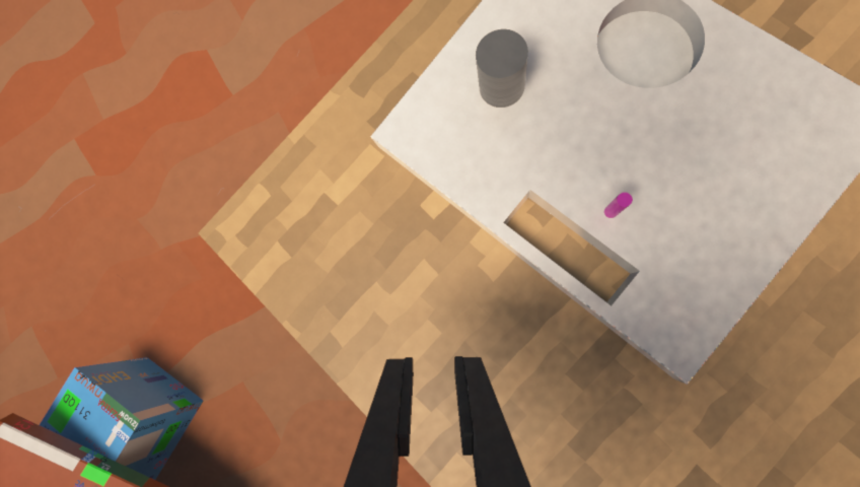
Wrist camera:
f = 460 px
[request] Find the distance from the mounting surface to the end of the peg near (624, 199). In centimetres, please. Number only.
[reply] 2.3
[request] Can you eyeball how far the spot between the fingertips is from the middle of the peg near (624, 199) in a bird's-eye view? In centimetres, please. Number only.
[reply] 8.5
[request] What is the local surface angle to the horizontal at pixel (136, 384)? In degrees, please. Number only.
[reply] 90
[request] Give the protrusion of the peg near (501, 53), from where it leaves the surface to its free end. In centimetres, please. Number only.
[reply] 2.8
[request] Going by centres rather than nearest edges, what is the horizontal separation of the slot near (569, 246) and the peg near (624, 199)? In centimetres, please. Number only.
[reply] 2.2
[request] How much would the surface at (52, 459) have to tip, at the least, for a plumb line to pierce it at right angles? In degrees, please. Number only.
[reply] 20
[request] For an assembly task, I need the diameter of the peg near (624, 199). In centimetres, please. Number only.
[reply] 0.6
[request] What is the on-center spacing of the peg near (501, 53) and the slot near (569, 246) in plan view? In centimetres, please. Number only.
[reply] 7.8
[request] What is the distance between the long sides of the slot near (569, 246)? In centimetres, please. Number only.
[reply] 1.9
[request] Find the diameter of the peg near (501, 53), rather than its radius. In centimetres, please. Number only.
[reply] 2.1
